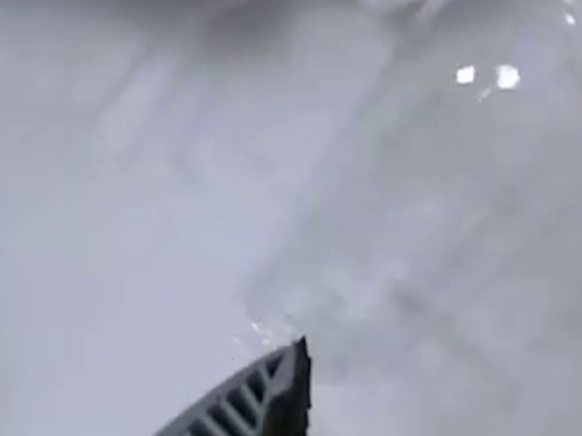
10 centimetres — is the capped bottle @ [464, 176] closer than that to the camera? Nope
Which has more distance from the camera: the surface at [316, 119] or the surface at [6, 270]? surface at [6, 270]
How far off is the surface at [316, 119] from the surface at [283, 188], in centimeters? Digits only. 2.6
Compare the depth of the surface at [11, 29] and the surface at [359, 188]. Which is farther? surface at [11, 29]
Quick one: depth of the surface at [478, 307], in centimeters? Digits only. 19.5
